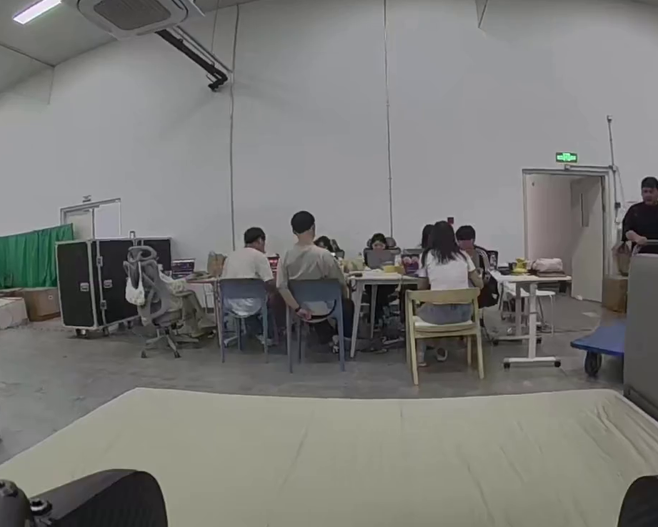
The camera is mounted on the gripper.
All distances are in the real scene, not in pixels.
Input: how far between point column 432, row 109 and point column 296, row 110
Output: About 2.134 m.
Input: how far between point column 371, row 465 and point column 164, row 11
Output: About 4.012 m.
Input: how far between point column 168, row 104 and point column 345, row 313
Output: About 5.391 m.
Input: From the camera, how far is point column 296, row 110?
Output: About 6.215 m from the camera.
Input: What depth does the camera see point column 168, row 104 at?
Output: It's about 6.684 m away.
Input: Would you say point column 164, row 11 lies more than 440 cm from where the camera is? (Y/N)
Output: N
